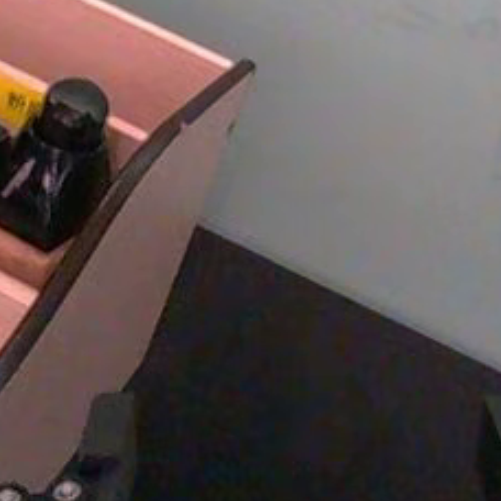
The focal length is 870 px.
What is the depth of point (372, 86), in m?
0.412
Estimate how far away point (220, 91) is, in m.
0.265
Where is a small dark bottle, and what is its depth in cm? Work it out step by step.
Location: (51, 187)
Endpoints: (18, 234), (103, 95)
Span in pixels = √((103 − 18)² + (234 − 95)²) = 163 px
Actual span ≈ 4.1 cm
Distance from the camera = focal length × actual span / span in pixels = 870 × 4.1 / 163 = 21.9 cm
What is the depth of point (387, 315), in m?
0.452
